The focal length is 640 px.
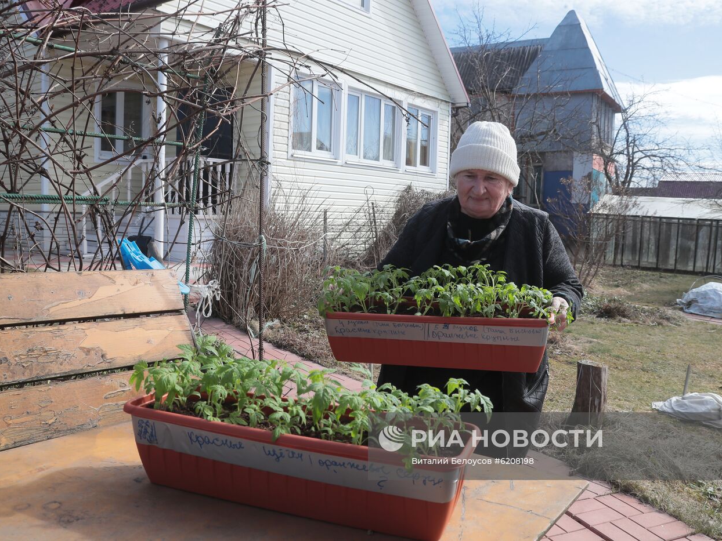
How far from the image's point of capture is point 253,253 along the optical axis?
21.1 ft

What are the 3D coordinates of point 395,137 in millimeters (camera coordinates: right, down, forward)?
(727, -2809, 13501)

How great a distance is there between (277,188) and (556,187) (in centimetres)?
1540

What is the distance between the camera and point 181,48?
121 inches

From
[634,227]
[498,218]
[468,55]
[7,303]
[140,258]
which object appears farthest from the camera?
[468,55]

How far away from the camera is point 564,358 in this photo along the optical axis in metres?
7.14

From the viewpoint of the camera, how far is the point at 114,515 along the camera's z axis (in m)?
1.37

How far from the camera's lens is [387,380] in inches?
97.5

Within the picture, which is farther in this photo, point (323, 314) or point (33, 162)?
point (33, 162)

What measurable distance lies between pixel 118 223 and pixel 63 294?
83 cm

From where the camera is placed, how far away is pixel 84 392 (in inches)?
80.9

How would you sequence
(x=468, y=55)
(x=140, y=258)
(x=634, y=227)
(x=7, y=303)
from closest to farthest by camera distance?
(x=7, y=303)
(x=140, y=258)
(x=634, y=227)
(x=468, y=55)

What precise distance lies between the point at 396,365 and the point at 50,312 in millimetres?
1134

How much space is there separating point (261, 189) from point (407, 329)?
1.23m

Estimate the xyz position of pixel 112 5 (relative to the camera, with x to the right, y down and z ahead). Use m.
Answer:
(-2.34, -2.50, 6.07)

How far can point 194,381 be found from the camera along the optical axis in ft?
5.12

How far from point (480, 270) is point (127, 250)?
12.2ft

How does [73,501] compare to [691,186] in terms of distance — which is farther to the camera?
[691,186]

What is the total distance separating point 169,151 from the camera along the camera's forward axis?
11.0 m

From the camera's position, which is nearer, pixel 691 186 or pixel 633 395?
pixel 633 395

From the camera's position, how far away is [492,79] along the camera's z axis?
20.3 meters

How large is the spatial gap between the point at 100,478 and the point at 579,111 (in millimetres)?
21708

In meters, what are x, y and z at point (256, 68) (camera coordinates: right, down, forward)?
(-0.44, -0.85, 2.70)
